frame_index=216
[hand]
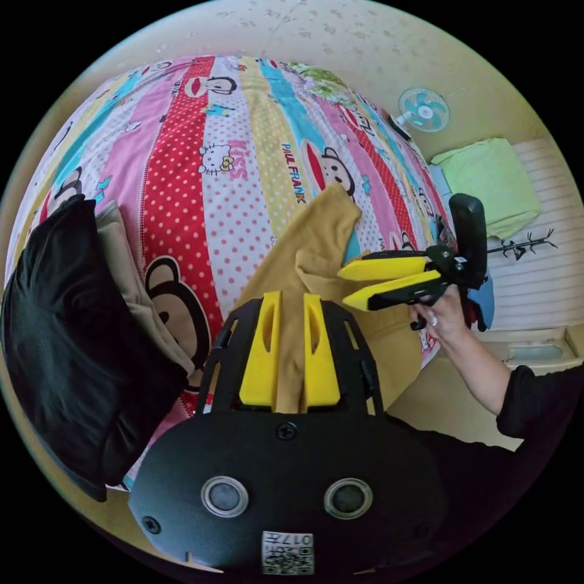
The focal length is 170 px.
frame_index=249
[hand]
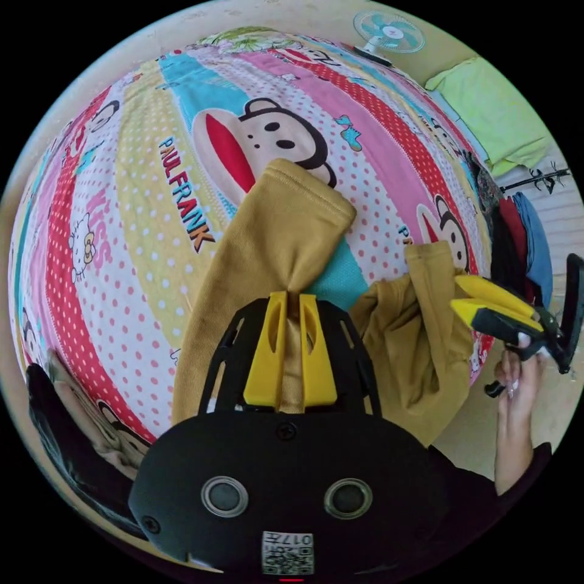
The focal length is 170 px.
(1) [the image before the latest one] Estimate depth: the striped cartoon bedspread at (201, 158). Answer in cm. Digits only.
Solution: 21.3
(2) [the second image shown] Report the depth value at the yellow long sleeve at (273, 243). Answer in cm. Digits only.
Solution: 15.4
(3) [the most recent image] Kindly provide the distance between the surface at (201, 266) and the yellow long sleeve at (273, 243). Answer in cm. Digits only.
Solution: 6.9
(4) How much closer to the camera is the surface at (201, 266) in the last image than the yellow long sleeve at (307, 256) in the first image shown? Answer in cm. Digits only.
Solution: 13.7
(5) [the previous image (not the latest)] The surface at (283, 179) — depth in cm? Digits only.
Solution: 27.9
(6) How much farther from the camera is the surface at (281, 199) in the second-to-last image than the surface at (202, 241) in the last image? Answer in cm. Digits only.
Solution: 13.8
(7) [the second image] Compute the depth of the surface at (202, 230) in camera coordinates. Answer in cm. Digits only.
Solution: 13.6
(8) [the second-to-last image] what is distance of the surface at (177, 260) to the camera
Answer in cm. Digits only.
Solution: 20.0
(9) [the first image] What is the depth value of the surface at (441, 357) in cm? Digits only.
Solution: 138.0
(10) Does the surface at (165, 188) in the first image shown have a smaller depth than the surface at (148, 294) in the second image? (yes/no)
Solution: no
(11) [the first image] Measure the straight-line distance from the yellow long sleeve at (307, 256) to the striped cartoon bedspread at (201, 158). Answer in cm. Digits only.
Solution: 26.2
